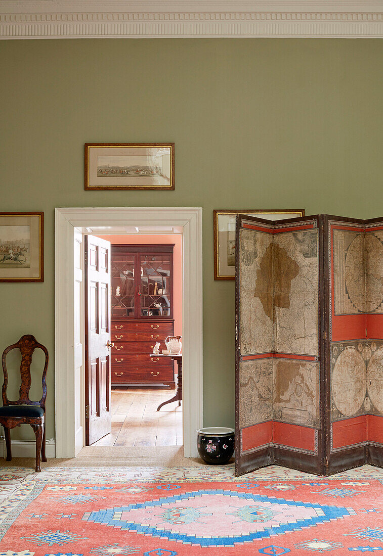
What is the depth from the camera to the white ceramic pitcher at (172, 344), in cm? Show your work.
Edge pixels: (173, 336), (173, 354)
True size parallel to the image plane ≈ 30.5 cm
Size in the image = 354 - 336 = 18 px
Focal length ≈ 510 px
Depth = focal length * true size / size in the image = 510 * 30.5 / 18 = 864.2 cm
